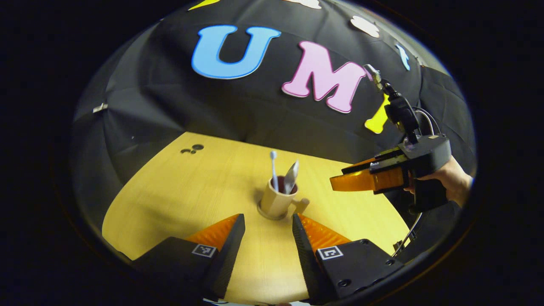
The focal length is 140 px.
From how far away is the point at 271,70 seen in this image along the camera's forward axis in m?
0.43

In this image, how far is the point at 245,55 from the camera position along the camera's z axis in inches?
14.69

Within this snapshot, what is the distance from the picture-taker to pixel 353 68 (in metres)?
0.41

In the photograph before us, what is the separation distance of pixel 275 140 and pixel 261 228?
1.543ft

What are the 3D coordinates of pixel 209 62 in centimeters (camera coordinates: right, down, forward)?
(-24.8, -41.9, 36.4)

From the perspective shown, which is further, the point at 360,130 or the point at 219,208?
the point at 360,130

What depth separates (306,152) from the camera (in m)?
0.72

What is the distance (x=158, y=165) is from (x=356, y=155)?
1011 mm

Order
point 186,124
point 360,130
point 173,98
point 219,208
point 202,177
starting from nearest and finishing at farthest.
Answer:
point 219,208 → point 202,177 → point 173,98 → point 186,124 → point 360,130

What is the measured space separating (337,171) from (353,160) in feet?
0.66

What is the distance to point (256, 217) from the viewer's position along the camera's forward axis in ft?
1.06

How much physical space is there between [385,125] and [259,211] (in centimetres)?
85.3

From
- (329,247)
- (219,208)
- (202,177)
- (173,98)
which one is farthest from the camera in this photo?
(173,98)

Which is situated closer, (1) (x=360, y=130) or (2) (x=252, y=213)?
(2) (x=252, y=213)

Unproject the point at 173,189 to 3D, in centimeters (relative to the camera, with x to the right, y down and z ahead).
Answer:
(-28.3, 10.7, 30.1)

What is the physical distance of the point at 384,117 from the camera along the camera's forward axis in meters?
0.56

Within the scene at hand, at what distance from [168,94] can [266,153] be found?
1.930 ft

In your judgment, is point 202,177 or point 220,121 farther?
point 220,121

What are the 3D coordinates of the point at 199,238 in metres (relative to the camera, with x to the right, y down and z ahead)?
(-0.063, 0.079, 0.083)

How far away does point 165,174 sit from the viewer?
0.33 m

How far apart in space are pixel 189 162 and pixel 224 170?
0.450ft

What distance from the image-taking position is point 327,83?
0.47 metres

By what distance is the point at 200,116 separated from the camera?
1.773 feet
